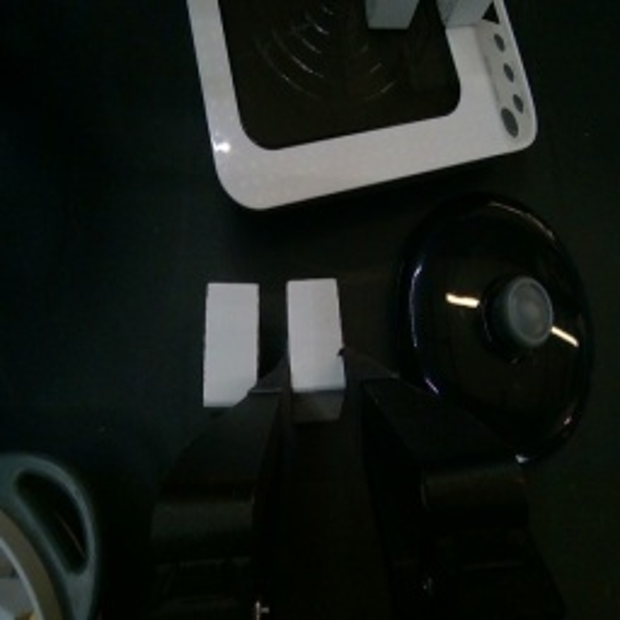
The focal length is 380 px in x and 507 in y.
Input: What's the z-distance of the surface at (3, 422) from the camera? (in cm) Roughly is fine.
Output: About 14 cm.
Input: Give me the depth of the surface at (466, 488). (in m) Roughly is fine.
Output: About 0.07 m.
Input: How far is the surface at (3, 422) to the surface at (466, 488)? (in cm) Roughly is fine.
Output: About 16 cm.
